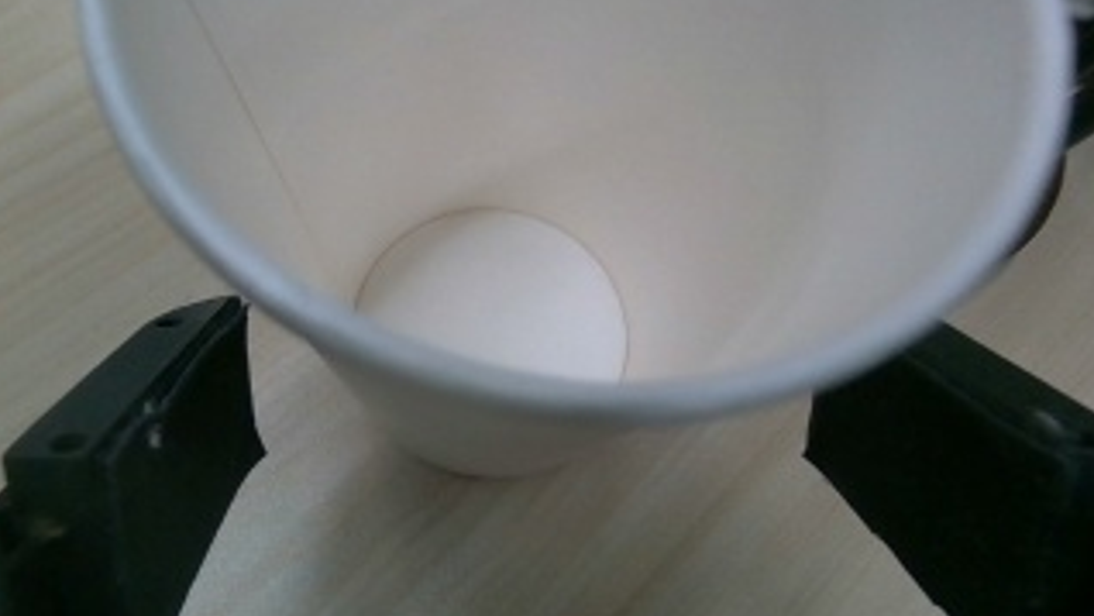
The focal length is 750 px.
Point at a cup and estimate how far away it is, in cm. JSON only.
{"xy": [576, 135], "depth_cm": 14.2}
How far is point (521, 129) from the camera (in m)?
0.15
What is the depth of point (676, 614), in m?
0.14
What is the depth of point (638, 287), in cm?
15.3
